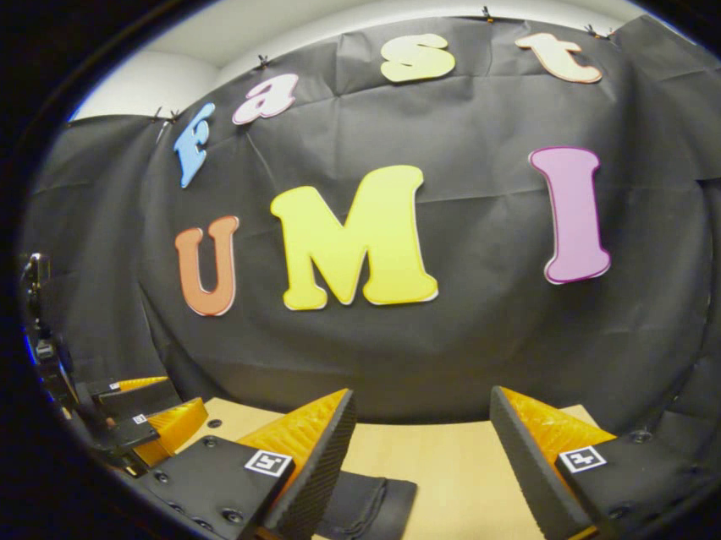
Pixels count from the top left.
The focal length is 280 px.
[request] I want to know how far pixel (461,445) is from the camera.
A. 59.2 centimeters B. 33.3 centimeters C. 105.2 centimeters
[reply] A.
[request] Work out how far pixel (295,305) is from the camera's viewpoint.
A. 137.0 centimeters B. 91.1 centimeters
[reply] B.
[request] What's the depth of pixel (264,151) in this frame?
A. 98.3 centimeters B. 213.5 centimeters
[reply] A.
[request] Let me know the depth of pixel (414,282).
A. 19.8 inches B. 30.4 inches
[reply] B.
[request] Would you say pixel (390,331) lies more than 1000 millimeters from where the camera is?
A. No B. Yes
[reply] A.
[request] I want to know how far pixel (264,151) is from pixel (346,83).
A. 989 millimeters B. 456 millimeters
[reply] B.
